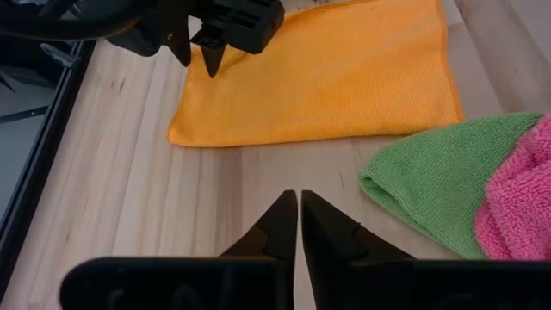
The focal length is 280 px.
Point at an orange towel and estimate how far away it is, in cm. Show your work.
Position in the image: (327, 73)
Edge pixels: (185, 81), (446, 62)
Apparent size = sqrt((446 - 185)**2 + (81 - 62)**2) = 262 px
Physical size ~ 30.2 cm
Distance from the camera = focal length * physical size / apparent size = 280 * 30.2 / 262 = 32.3 cm
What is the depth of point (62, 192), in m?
0.341
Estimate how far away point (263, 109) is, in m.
0.312
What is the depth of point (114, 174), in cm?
33.2
